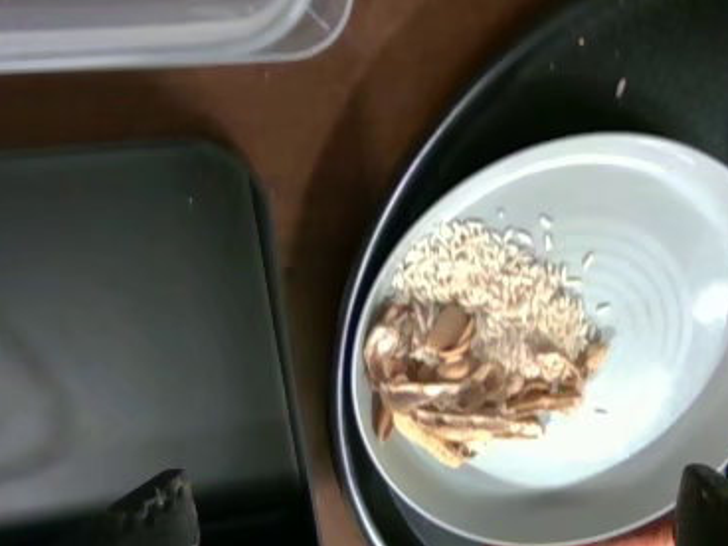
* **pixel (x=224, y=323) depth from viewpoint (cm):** 25.4
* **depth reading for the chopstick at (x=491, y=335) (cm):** No chopstick in this image.
